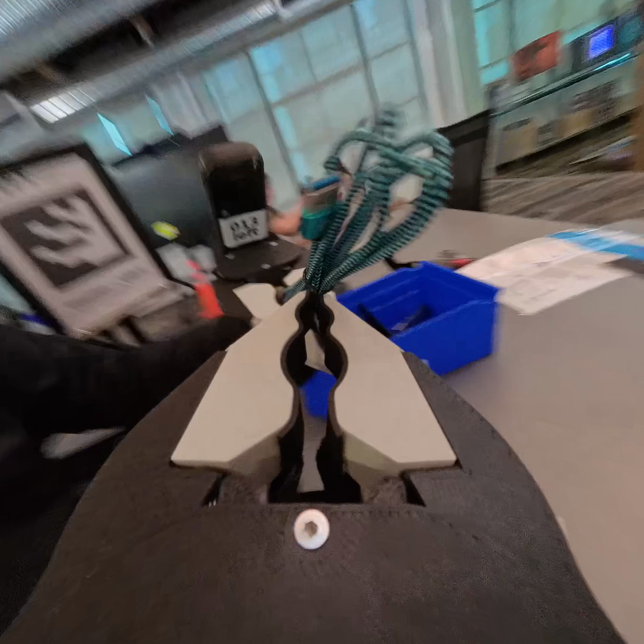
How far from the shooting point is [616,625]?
19.3 cm

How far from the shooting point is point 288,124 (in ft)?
14.80

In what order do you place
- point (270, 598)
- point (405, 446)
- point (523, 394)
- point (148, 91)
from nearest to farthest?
point (270, 598) < point (405, 446) < point (523, 394) < point (148, 91)

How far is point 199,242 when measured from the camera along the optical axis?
3.57m

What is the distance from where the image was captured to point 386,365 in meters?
0.09

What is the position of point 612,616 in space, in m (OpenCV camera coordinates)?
(0.189, 0.192, 0.197)

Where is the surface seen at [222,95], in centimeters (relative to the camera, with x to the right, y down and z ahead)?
(-143.3, -324.5, 425.5)

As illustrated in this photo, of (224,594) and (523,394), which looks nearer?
(224,594)

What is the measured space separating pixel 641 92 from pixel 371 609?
12.928ft

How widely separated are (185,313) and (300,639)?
14.959 feet

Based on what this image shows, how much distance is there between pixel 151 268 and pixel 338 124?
493.8 centimetres

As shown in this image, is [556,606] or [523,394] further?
[523,394]

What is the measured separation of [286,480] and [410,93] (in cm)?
570.2

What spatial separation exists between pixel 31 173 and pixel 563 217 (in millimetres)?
3206

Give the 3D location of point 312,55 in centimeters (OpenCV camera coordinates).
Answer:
(-13.5, -374.3, 421.0)

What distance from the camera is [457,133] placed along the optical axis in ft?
4.85

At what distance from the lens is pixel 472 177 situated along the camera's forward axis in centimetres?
140.3

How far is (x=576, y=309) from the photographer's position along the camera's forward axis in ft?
1.50

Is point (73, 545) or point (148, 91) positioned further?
point (148, 91)

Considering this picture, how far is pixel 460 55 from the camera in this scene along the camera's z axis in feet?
13.65

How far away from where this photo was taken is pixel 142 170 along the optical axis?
3227 millimetres

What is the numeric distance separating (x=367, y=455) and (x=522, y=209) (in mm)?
3674

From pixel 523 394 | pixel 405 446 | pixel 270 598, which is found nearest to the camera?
pixel 270 598
